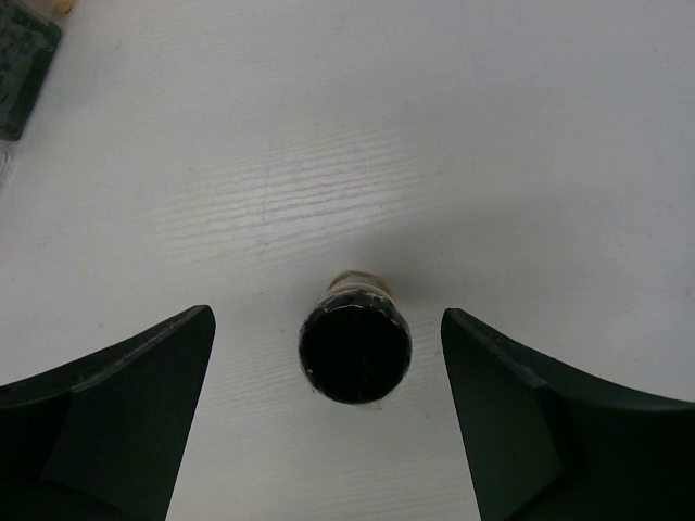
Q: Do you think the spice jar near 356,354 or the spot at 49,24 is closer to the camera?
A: the spice jar near 356,354
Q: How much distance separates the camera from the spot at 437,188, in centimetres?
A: around 24.4 cm
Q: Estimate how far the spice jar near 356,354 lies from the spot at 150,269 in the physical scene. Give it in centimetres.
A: around 16.5 cm
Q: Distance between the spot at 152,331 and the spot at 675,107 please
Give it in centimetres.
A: around 28.8 cm
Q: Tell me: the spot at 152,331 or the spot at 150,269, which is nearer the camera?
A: the spot at 152,331
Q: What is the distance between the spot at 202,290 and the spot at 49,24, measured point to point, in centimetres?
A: around 16.9 cm
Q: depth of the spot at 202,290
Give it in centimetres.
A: around 25.5 cm
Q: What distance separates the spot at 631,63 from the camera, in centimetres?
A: around 23.4 cm
